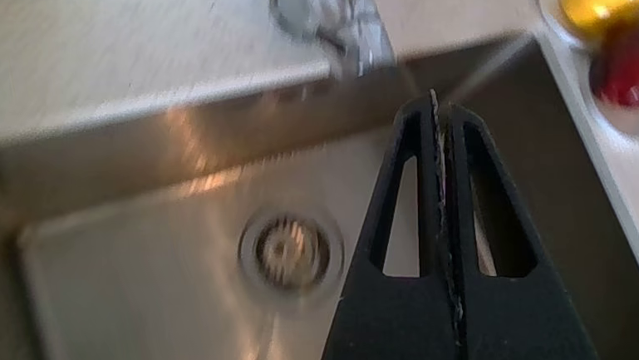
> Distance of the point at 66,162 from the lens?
Around 0.411 metres.
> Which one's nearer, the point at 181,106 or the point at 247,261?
The point at 181,106, by the look of it.
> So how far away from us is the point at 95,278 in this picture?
Maybe 0.536 metres.
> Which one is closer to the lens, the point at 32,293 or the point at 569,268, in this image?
The point at 32,293 is in front.
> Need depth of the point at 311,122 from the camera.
It's about 0.553 metres away.
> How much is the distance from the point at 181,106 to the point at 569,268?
Roughly 0.461 metres in a straight line.
